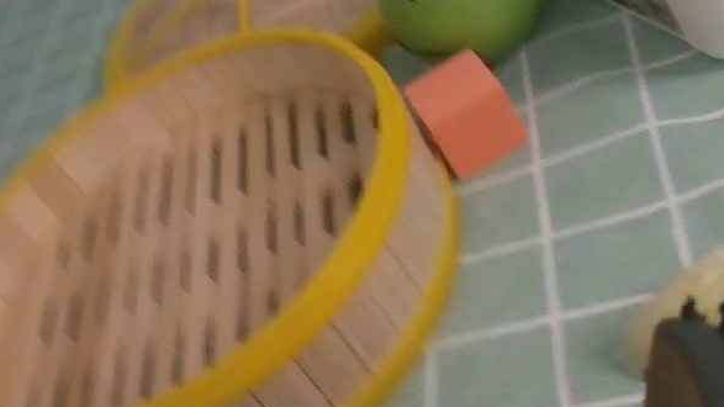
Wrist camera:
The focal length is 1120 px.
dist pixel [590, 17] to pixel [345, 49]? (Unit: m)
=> About 0.119 m.
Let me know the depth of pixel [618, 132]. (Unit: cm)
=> The camera is 46.3 cm from pixel [618, 132].
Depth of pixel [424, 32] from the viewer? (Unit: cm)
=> Its depth is about 49.9 cm.
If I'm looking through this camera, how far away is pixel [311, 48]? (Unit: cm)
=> The depth is 50.6 cm.
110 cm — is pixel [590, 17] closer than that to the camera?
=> yes
